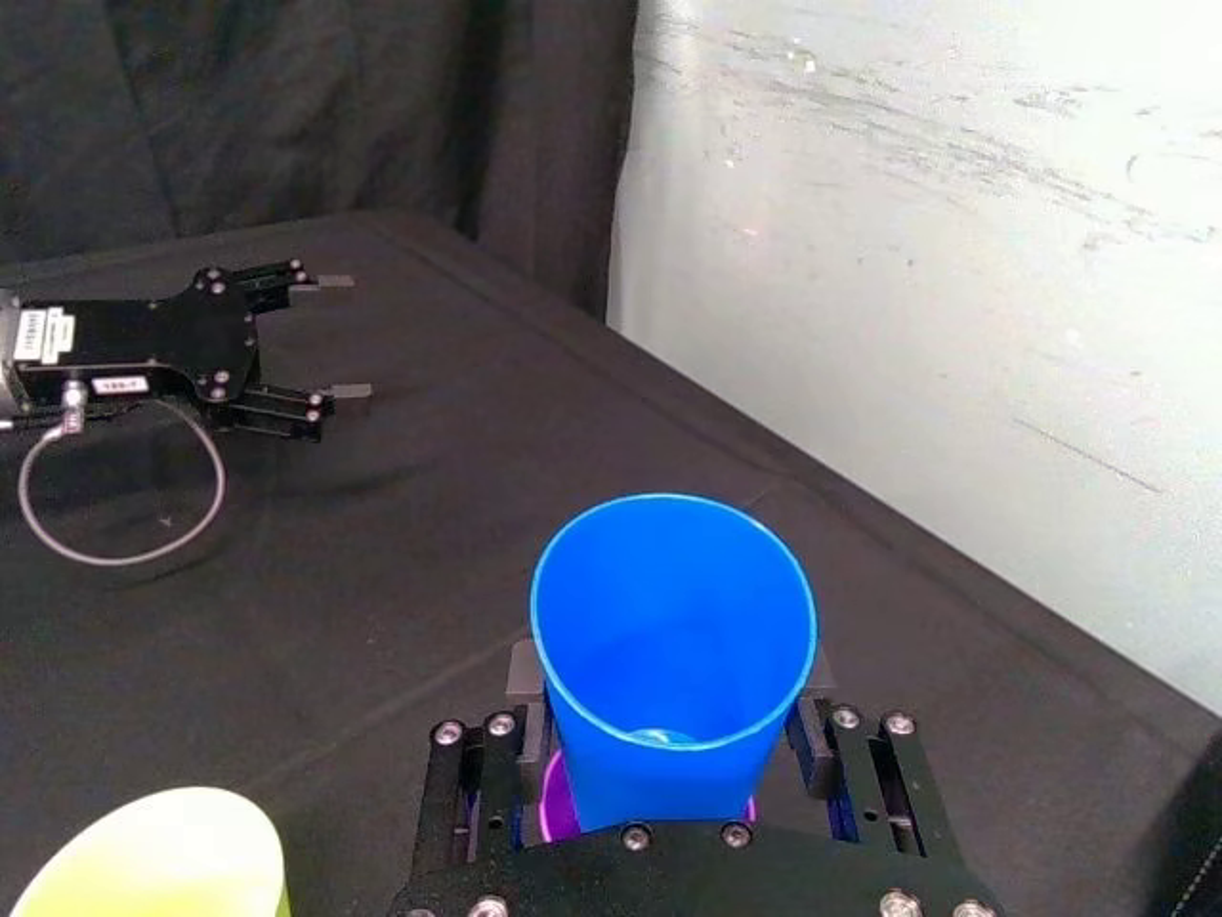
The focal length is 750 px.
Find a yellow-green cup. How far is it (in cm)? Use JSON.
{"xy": [193, 851], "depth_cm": 21.9}
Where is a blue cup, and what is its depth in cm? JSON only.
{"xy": [673, 610], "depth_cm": 19.1}
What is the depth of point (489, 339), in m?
0.608
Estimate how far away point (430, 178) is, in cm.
82.3
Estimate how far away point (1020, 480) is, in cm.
67.3
